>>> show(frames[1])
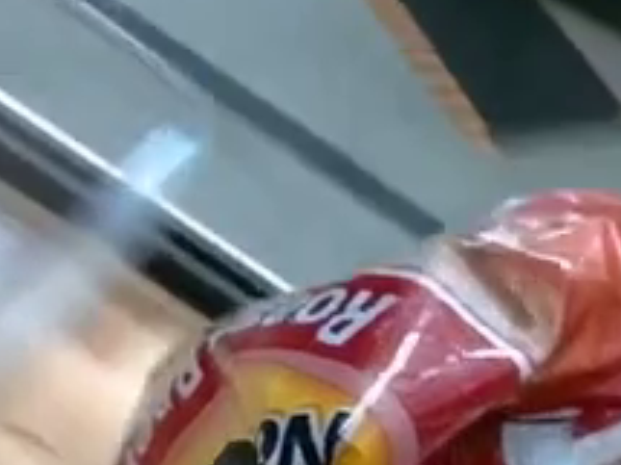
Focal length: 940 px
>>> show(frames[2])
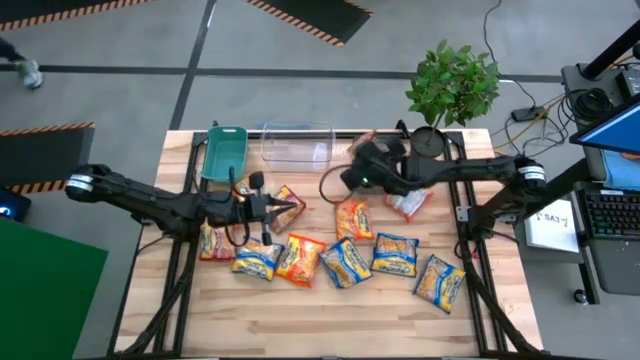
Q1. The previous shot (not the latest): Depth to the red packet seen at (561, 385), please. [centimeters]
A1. 11.3 centimetres

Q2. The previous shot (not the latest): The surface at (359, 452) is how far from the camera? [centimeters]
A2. 9.2 centimetres

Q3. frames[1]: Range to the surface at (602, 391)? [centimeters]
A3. 11.7 centimetres

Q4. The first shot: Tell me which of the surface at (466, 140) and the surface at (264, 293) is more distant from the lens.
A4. The surface at (466, 140)

